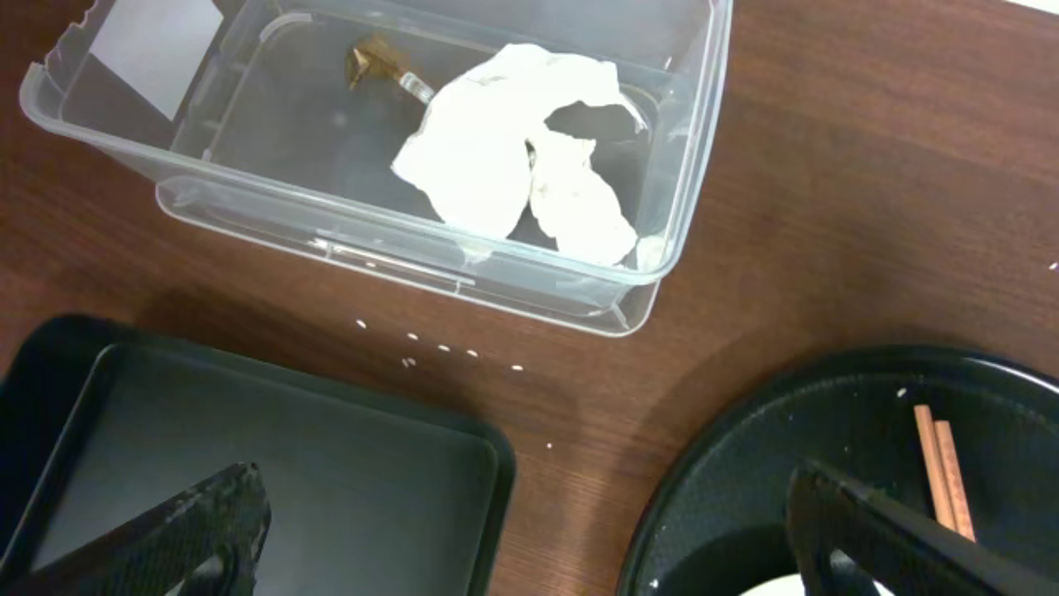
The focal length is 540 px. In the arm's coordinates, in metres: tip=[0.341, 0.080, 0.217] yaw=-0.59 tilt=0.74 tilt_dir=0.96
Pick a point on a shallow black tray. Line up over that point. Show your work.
Shallow black tray: pixel (134, 408)
Where the gripper would land: (521, 465)
Offset right in the image ≈ -0.229 m
Offset up in the image ≈ 0.031 m
Image right, in the arm's axes = (cos(yaw), sin(yaw)) = (cos(-0.59), sin(-0.59)) = (0.831, -0.556)
Image up, in the arm's axes = (-sin(yaw), cos(yaw)) = (0.556, 0.831)
Move = offset right × image right + offset up × image up = -0.229 × (0.831, -0.556) + 0.031 × (0.556, 0.831) = (-0.173, 0.153) m
Goal = tip + move = (0.341, 0.080) + (-0.173, 0.153) = (0.168, 0.233) m
Length of the move = √((-0.173)² + 0.153²) = 0.231 m
Already lined up (within 0.02 m)? 0.231 ≥ 0.02, so no
